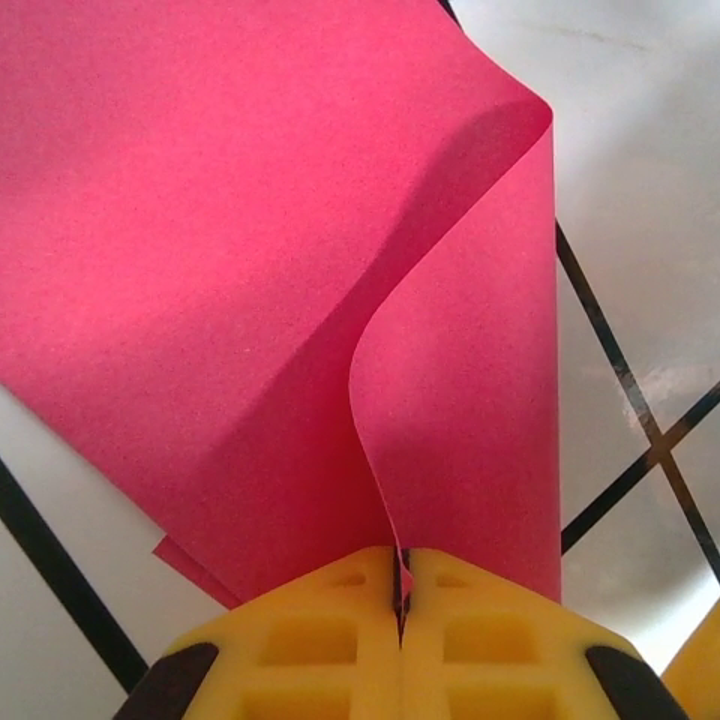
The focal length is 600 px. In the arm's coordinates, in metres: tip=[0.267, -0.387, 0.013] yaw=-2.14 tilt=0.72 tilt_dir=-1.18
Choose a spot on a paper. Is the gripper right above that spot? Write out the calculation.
Paper: pixel (237, 236)
Going straight down, the gripper lands at: (394, 575)
Gap right in the picture ≈ -0.026 m
Gap up in the picture ≈ 0.052 m
Picture right, in the arm's axes = (cos(yaw), sin(yaw)) = (cos(-2.14), sin(-2.14)) = (-0.539, -0.842)
Picture up, in the arm's axes = (-sin(yaw), cos(yaw)) = (0.842, -0.539)
Move = gap right × picture right + gap up × picture up = -0.026 × (-0.539, -0.842) + 0.052 × (0.842, -0.539) = (0.058, -0.006) m
Target = tip + move = (0.267, -0.387) + (0.058, -0.006) = (0.325, -0.393) m
Length of the move = √(0.058² + (-0.006)²) = 0.058 m
Lined up (within 0.02 m)? 0.058 ≥ 0.02, so no
